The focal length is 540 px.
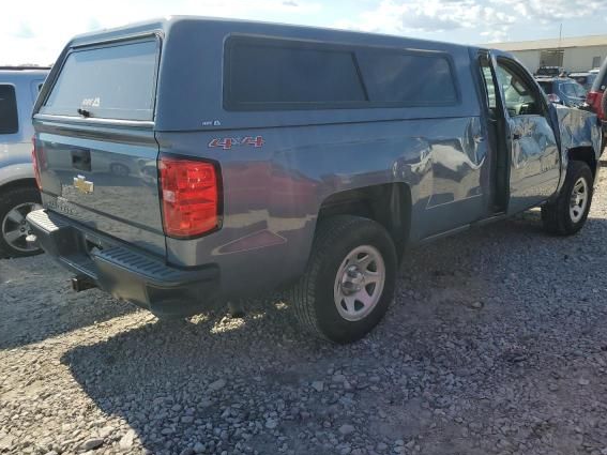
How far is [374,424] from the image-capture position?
2.77m

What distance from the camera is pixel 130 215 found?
9.68 feet

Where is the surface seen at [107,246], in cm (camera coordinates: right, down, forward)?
(-116, 11, 321)

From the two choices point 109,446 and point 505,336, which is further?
point 505,336

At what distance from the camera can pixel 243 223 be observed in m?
2.79

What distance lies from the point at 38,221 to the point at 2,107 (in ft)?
7.29

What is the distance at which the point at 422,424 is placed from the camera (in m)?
2.76

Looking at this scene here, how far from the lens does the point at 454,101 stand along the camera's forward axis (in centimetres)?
411

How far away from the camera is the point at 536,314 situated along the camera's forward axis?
3.98 metres

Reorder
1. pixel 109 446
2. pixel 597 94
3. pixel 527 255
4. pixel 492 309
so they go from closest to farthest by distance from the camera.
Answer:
pixel 109 446 → pixel 492 309 → pixel 527 255 → pixel 597 94

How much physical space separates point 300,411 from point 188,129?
1.59m

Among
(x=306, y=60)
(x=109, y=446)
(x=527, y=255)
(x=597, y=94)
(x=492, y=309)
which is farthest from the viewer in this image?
(x=597, y=94)

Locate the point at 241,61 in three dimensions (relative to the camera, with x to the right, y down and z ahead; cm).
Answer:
(-33, -89, 288)

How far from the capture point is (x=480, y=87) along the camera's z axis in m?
4.35

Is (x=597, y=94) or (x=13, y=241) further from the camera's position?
(x=597, y=94)

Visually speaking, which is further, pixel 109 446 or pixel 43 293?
pixel 43 293

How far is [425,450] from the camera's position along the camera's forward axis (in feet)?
8.46

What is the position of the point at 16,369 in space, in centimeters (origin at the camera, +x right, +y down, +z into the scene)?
(-177, 88, 339)

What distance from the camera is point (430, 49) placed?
4030 millimetres

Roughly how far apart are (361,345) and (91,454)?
1.72 meters

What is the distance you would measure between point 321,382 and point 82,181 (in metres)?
1.87

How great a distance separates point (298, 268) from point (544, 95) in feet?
11.4

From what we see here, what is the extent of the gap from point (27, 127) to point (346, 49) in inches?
141
